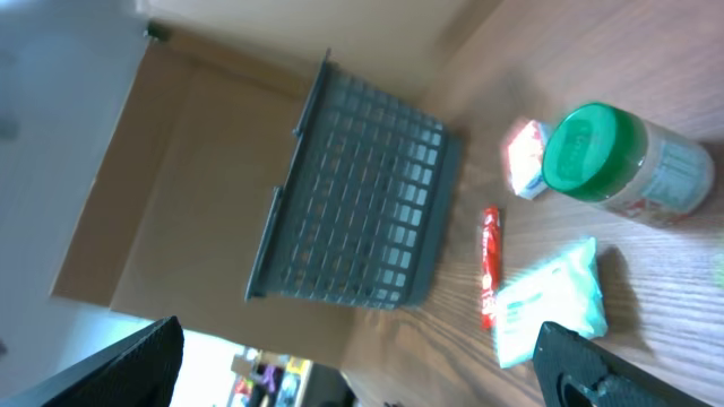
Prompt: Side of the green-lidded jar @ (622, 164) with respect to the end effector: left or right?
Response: right

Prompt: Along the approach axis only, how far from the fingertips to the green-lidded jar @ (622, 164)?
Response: 14.6 centimetres

